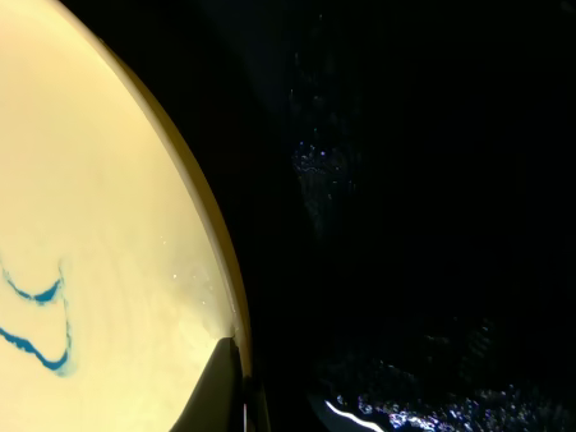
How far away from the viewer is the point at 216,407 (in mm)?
66

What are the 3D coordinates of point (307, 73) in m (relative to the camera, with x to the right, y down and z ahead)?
(0.003, -0.028, 0.082)

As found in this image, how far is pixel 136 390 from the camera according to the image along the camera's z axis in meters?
0.114

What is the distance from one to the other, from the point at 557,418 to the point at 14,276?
14.0 cm

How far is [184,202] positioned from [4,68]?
0.063 m

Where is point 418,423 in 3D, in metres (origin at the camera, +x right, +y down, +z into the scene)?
(0.028, 0.045, 0.093)

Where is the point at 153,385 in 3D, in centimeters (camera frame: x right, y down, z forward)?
(-3.8, 4.7, 11.2)

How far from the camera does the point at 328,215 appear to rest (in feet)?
0.287

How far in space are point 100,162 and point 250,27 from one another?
0.049m

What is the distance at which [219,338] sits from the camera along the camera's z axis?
0.097m

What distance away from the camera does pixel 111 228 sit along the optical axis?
0.334 ft

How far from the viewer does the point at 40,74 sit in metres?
0.098

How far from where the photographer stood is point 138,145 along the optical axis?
0.308 ft

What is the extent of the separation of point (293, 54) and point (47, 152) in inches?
2.72

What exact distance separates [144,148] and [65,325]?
0.062 m

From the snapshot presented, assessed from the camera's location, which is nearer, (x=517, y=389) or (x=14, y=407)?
(x=517, y=389)

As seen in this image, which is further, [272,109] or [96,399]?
[96,399]

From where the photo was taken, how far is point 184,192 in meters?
0.092

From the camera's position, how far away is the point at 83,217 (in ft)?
0.340

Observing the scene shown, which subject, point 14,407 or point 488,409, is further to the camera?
point 14,407

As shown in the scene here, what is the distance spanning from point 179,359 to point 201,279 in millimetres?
26
